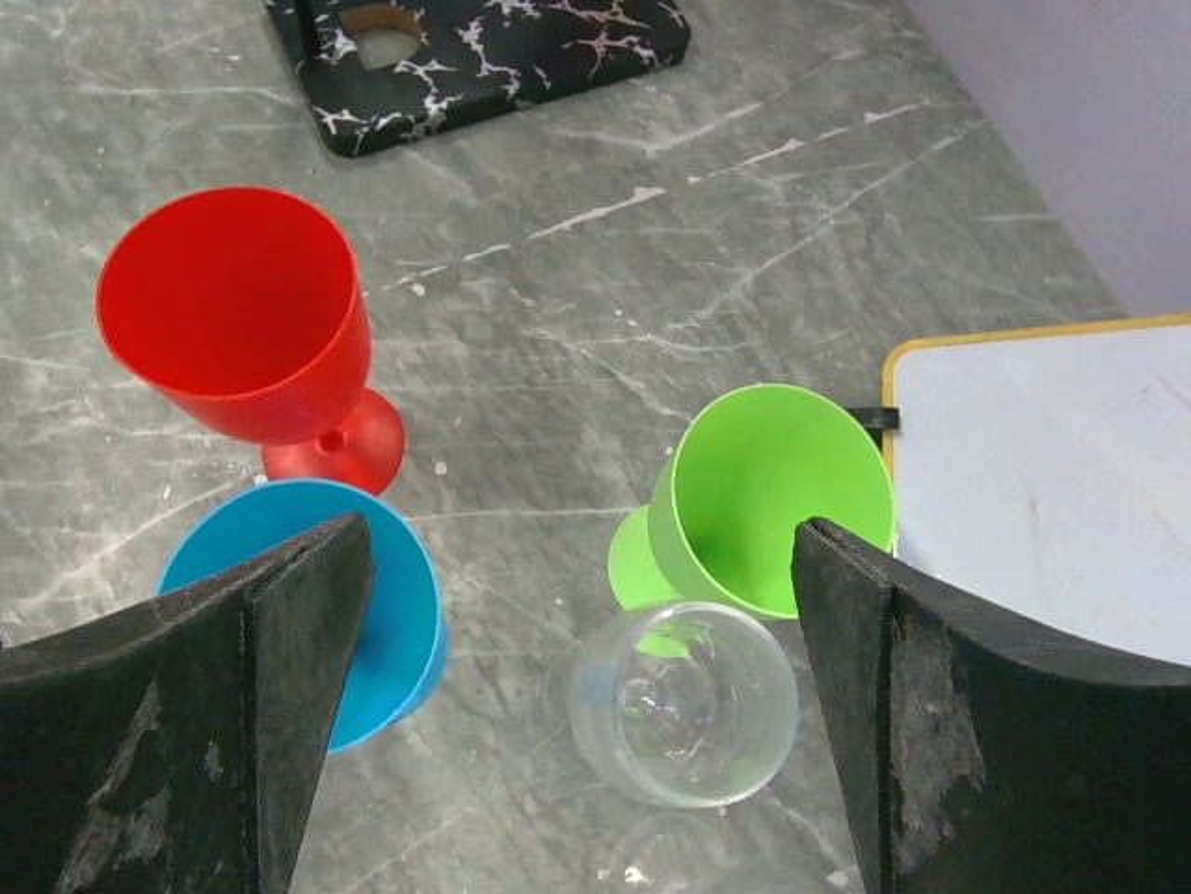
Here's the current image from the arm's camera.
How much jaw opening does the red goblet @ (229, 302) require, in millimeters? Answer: 81
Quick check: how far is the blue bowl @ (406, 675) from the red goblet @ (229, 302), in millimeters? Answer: 167
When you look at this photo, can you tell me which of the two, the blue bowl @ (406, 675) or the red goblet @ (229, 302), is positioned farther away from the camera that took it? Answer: red goblet
